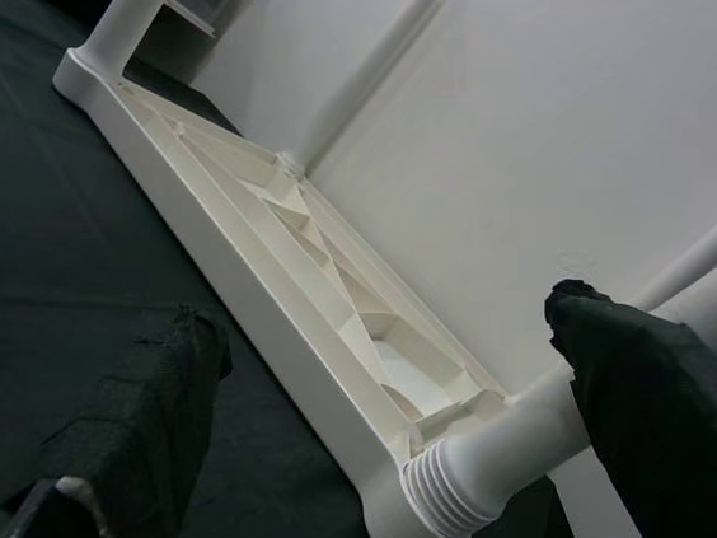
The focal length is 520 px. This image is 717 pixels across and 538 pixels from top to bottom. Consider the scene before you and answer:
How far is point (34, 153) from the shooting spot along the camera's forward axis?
338mm

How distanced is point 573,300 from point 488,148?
617mm

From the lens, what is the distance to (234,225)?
412 millimetres

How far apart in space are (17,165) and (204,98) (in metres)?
0.571

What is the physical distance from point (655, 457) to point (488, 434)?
0.215m

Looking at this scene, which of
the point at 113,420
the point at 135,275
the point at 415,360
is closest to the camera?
the point at 113,420

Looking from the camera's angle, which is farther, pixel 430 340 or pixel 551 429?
pixel 430 340

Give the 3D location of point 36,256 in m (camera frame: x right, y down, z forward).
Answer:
(-0.165, -0.006, 0.260)

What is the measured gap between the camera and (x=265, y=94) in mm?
817

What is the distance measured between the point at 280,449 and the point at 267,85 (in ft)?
2.201

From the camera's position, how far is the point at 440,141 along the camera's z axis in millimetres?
701

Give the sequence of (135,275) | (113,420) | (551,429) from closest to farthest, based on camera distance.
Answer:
(113,420)
(551,429)
(135,275)

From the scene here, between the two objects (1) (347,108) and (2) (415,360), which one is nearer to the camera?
(2) (415,360)

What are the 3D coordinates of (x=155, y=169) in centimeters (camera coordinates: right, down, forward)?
(-16.5, -8.0, 41.5)

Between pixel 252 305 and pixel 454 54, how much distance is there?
1.690 feet

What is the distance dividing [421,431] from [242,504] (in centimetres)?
15.6

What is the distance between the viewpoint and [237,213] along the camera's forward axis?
434mm

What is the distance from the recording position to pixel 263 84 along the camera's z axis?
820 millimetres

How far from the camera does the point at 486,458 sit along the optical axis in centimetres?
27.0

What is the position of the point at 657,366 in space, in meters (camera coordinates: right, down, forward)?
(0.043, 0.014, 0.072)

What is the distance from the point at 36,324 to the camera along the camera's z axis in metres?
0.224

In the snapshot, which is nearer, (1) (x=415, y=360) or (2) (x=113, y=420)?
(2) (x=113, y=420)

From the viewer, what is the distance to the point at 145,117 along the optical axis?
18.66 inches
